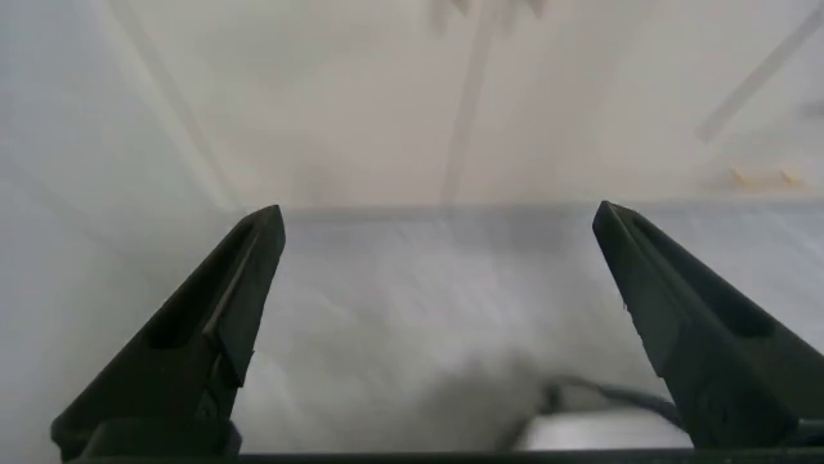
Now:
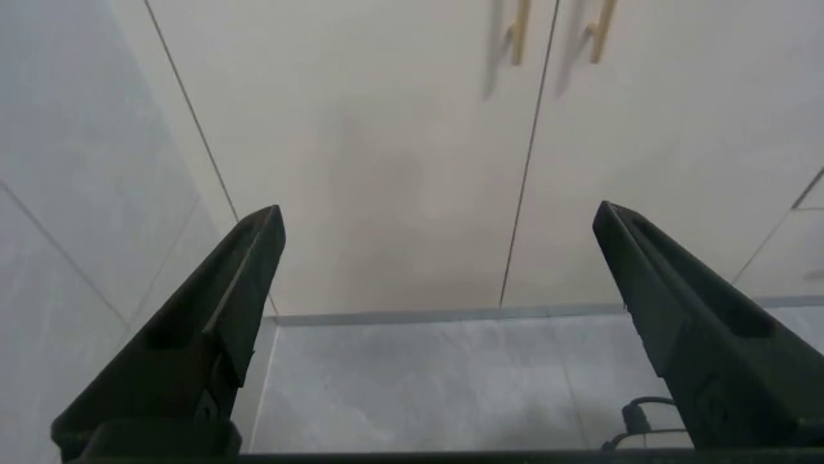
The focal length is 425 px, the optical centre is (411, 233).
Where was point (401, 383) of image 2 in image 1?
[357, 271]
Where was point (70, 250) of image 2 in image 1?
[54, 190]
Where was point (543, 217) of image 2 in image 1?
[484, 139]
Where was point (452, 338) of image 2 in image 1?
[403, 233]
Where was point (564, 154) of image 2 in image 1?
[504, 87]
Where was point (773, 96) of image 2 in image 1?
[693, 44]
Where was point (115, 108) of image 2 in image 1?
[64, 44]
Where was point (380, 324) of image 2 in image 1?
[339, 219]
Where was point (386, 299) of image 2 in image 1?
[343, 203]
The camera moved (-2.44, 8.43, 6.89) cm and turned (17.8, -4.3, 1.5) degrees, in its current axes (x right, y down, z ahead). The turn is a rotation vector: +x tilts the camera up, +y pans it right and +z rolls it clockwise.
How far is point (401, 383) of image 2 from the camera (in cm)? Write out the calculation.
In image 1: (357, 271)
Lens distortion: small
Corrected for the turn = (357, 271) rotated by (-17.8, 4.3, -1.5) degrees = (389, 413)
Disparity in y = 413 - 383 = 30 px
Pixels from centre = 413 - 233 = 180 px
Depth = (focal length * move down - pixels from centre * move ahead) / disparity = (425 * 8.43 - 180 * 6.89) / 30 = (3582.75 - 1240.2) / 30 = 2342.55 / 30 = 78.1 cm
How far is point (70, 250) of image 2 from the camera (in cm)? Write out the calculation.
In image 1: (54, 190)
Lens distortion: small
Corrected for the turn = (54, 190) rotated by (-17.8, 4.3, -1.5) degrees = (100, 331)
Disparity in y = 331 - 250 = 81 px
Pixels from centre = 331 - 233 = 98 px
Depth = (focal length * move down - pixels from centre * move ahead) / disparity = (425 * 8.43 - 98 * 6.89) / 81 = (3582.75 - 675.22) / 81 = 2907.53 / 81 = 35.9 cm
